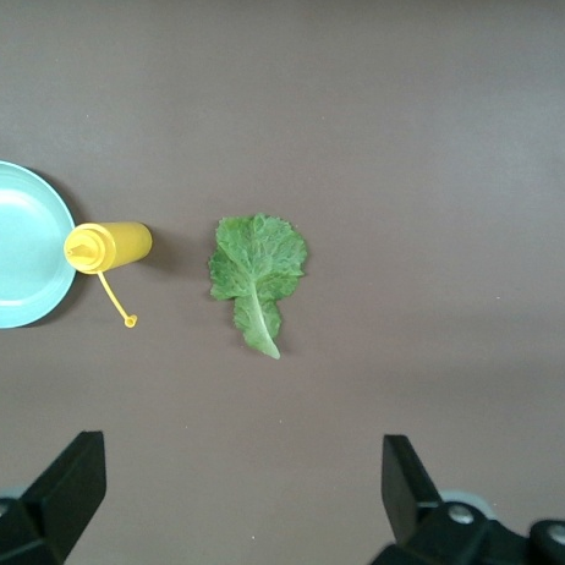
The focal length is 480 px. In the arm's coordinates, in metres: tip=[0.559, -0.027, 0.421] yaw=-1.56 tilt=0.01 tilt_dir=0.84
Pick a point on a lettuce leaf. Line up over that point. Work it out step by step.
Lettuce leaf: pixel (257, 272)
Spot straight below the gripper: (269, 286)
Gap right in the picture: about -0.014 m
Gap up in the picture: about 0.017 m
Picture right, in the arm's axes = (cos(yaw), sin(yaw)) = (cos(-1.56), sin(-1.56)) = (0.011, -1.000)
Picture up, in the arm's axes = (-sin(yaw), cos(yaw)) = (1.000, 0.011)
Move = gap right * picture right + gap up * picture up = -0.014 * (0.011, -1.000) + 0.017 * (1.000, 0.011) = (0.017, 0.014) m
Target = tip + move = (0.559, -0.027) + (0.017, 0.014) = (0.576, -0.013) m
Distance to move = sqrt(0.017^2 + 0.014^2) = 0.022 m
Lined up before moving (within 0.02 m)? 0.022 >= 0.02, so no
